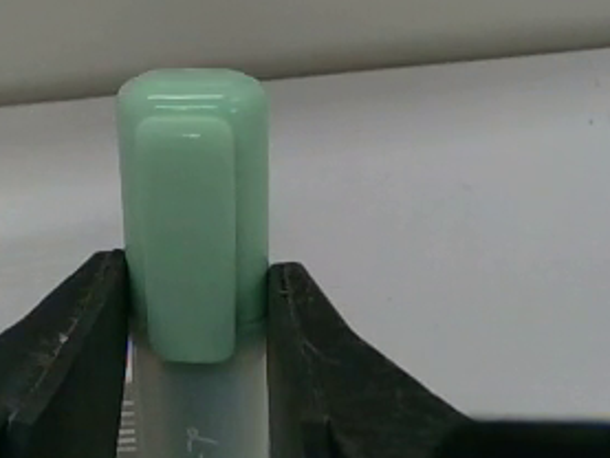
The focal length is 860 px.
Which sits in front relative to the camera, the spot at (x=82, y=5) or the spot at (x=564, y=69)? Answer in a sentence.
Pretty sure it's the spot at (x=82, y=5).
How far away from the viewer does the spot at (x=461, y=353) sit (centimetres)? Answer in a sentence.
The spot at (x=461, y=353) sits about 33.5 cm away.
How far is the spot at (x=564, y=69) located from the spot at (x=558, y=362) (centimetres)? Tell me briefly.
Around 13.4 cm.
What's the distance to the spot at (x=558, y=362) from the camera position (centimetres)? Tell me briefly.
Around 33.7 cm.
Distance from the spot at (x=474, y=106) to the spot at (x=567, y=324) (centimetres)? Answer in a sentence.
They're about 10.0 cm apart.
Quick one: depth of the spot at (x=567, y=324) (centimetres)? Answer in a sentence.
The camera is 34.3 cm from the spot at (x=567, y=324).
Can you tell how far the spot at (x=597, y=115) is from the camera (centimetres)? Tell me briefly.
38.3 cm or so.
